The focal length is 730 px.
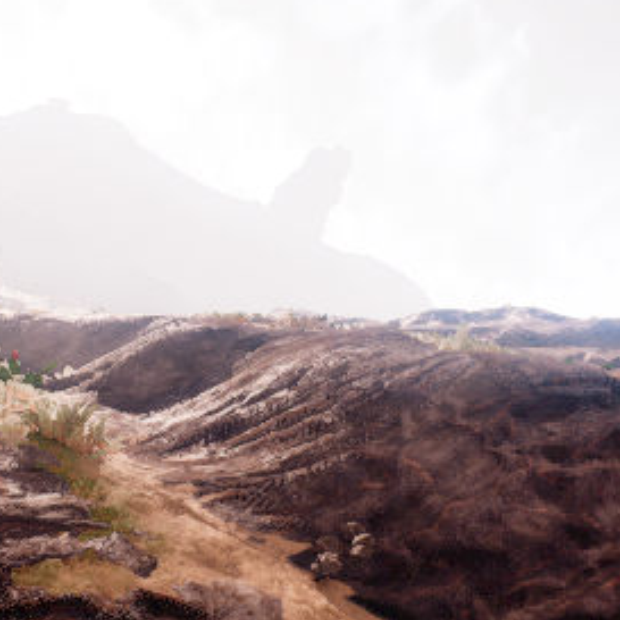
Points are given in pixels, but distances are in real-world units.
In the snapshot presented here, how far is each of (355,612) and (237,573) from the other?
4.23ft

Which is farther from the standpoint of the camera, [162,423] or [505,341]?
[505,341]

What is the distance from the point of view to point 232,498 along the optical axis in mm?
5733

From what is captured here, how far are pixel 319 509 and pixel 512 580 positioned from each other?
51.2 inches

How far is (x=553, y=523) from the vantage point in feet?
18.5

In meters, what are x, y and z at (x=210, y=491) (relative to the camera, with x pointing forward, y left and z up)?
(5.80, 0.82, -1.36)

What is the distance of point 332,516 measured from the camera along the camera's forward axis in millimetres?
5585

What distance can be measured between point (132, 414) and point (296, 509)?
17.0 ft

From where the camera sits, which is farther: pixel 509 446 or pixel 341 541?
pixel 509 446

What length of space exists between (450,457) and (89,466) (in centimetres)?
295

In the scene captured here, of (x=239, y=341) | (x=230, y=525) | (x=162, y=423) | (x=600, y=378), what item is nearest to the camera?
(x=230, y=525)

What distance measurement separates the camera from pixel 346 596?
4876 millimetres

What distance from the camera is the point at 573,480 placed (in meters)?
5.97

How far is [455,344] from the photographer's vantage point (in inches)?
334

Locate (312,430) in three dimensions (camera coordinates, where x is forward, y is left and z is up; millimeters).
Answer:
(6851, 43, -1031)

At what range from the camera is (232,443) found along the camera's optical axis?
7.01 meters

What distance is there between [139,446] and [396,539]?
3.10m

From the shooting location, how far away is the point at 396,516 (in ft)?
18.6

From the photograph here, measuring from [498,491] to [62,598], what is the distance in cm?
366

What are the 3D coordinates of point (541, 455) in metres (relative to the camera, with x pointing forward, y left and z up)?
(6.16, -1.68, -1.04)

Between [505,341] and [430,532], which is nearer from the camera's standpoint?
[430,532]

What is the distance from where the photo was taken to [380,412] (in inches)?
271

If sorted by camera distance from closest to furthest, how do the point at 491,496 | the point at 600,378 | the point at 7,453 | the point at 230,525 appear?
1. the point at 7,453
2. the point at 230,525
3. the point at 491,496
4. the point at 600,378
